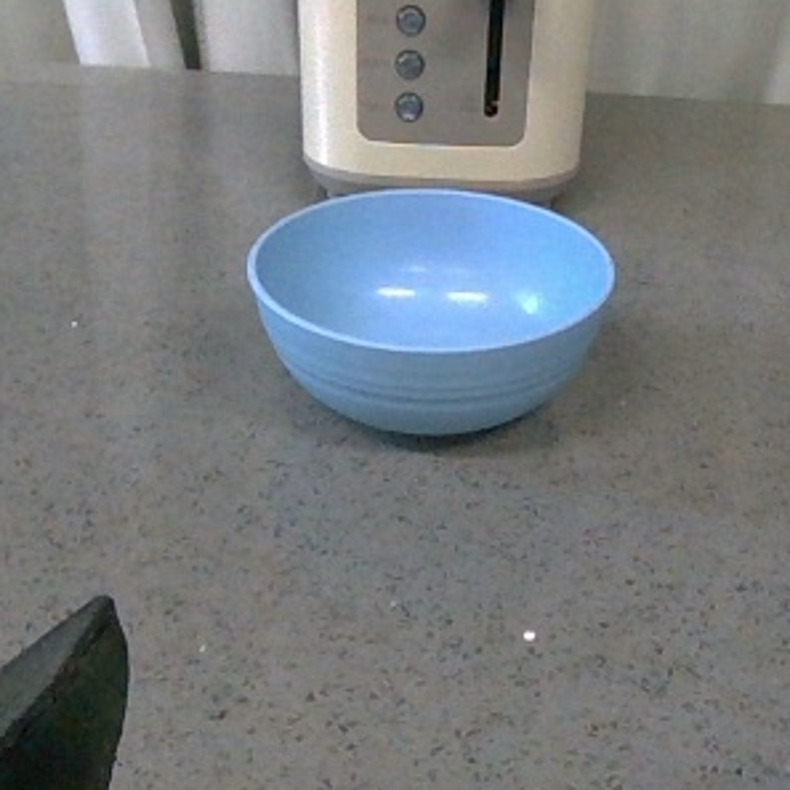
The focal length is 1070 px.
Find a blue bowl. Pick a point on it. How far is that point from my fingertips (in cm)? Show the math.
Where the fingertips would meet: at (552, 638), depth ~ 10.2 cm
Blue bowl: at (426, 312), depth ~ 45.6 cm
Ahead = object depth - fingertip depth = 45.6 - 10.2 = 35.4 cm
Right of the fingertips ~ -2.3 cm
Down from the fingertips ~ -6.5 cm
Straight-line distance = sqrt(ahead**2 + right**2 + down**2) = sqrt(35.4**2 + (-2.3)**2 + (-6.5)**2) = 36.1 cm
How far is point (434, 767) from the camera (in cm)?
26.7
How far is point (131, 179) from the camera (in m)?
0.61
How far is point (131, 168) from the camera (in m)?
0.62
